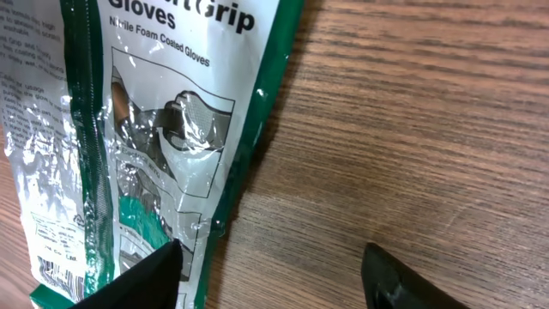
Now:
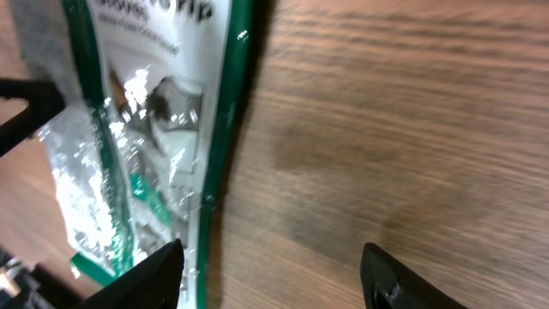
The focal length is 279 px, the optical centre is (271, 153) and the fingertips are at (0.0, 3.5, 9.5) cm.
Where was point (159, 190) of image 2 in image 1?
[159, 215]
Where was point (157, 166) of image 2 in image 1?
[160, 189]
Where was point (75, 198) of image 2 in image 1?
[43, 223]
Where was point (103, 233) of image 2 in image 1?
[76, 263]
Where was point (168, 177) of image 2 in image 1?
[176, 201]
